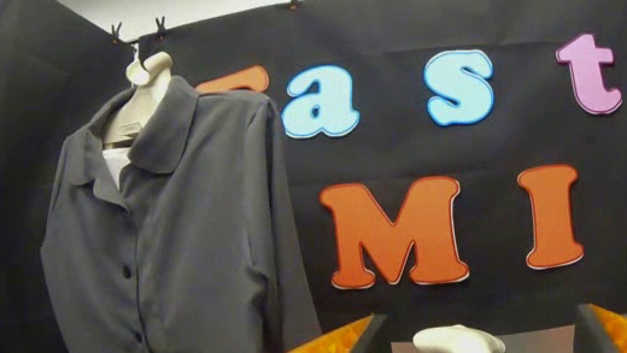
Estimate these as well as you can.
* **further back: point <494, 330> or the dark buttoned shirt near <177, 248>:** Point <494, 330>
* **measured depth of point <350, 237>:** 1.071 m
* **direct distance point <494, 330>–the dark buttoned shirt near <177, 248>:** 0.897 m
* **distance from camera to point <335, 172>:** 1.102 m
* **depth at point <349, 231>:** 1.073 m
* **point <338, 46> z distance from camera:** 1.173 m
